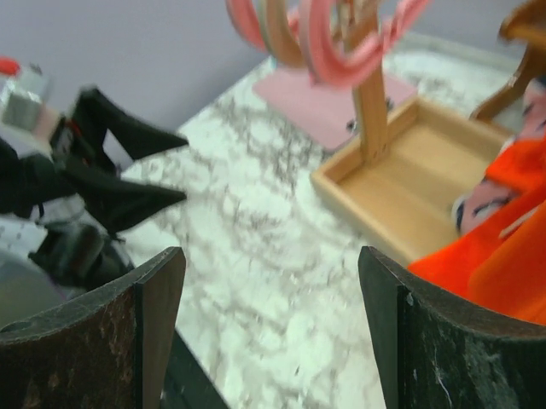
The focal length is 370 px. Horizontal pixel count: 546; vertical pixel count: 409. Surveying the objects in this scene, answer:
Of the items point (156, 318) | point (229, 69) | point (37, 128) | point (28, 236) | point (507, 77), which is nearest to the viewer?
point (156, 318)

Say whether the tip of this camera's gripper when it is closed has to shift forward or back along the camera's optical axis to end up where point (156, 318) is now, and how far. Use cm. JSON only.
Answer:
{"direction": "back", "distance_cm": 3.4}

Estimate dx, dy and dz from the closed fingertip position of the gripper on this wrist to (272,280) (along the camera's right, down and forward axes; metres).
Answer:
(-0.001, 0.095, 0.406)

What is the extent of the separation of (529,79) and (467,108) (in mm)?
97

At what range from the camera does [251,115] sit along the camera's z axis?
80.1 cm

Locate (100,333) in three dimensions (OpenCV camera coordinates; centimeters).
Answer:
(-3.8, 2.8, 8.1)

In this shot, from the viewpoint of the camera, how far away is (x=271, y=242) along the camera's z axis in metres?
0.595

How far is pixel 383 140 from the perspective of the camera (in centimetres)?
58.3

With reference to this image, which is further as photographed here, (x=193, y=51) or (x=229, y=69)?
(x=229, y=69)

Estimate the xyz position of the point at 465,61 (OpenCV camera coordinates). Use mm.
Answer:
(371, -276, 696)

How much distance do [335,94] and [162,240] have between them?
0.444 meters

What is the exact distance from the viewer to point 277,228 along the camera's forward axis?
608 millimetres

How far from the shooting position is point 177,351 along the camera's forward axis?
0.540 meters

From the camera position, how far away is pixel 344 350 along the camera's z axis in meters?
0.466

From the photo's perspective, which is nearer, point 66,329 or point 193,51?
point 66,329

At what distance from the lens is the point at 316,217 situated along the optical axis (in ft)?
1.953

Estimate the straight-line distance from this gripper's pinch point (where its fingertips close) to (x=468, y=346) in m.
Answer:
0.096

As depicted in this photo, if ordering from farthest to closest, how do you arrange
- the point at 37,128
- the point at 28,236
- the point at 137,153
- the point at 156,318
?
the point at 28,236
the point at 137,153
the point at 37,128
the point at 156,318

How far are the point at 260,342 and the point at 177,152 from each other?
1.533 feet

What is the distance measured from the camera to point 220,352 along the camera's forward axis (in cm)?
51.7

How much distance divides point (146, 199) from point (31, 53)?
1.585ft

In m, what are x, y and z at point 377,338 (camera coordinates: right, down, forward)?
(0.034, 0.044, 0.119)

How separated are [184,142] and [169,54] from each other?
440 mm

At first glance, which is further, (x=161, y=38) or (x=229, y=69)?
(x=229, y=69)

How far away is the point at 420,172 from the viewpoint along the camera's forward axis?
57.5 centimetres

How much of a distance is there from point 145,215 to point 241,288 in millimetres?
224

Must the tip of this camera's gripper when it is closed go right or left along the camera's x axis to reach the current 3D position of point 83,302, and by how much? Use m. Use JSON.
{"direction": "left", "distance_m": 0.047}
